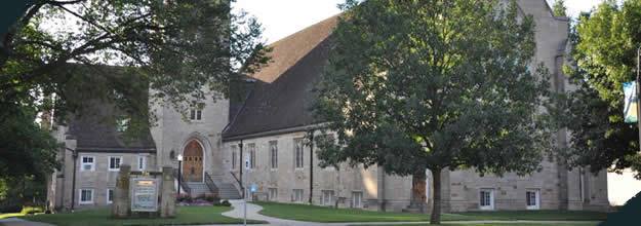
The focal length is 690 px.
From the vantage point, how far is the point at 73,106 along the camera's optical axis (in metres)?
23.2

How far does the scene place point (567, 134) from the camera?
4034cm

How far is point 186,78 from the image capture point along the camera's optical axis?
787 inches

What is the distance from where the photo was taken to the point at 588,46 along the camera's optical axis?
30.2 metres

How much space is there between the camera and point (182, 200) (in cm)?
4181

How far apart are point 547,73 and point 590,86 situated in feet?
25.7

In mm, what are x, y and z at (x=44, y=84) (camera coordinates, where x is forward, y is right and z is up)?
(22875, -9137, 934)

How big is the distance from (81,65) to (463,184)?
22617 mm

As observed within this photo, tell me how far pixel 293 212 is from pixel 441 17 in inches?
540

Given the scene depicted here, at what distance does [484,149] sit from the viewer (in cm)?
2277

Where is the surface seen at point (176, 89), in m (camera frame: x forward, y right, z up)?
(22.86, -4.75, 0.76)

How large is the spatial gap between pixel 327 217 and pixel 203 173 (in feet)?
88.1

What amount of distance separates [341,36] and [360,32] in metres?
0.71

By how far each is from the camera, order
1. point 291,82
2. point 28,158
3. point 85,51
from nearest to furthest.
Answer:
point 85,51 → point 28,158 → point 291,82

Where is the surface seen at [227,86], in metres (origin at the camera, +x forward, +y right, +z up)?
(21.69, -2.93, 0.82)

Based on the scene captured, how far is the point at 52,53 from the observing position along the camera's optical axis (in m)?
22.0

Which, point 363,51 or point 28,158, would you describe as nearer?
point 363,51

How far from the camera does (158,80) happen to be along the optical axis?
21.2 metres

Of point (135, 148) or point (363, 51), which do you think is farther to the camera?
point (135, 148)

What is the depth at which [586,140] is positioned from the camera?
31203 mm

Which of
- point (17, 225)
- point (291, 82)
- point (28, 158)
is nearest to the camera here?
point (17, 225)

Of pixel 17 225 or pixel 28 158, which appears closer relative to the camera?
pixel 17 225

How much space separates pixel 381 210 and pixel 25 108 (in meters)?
18.2
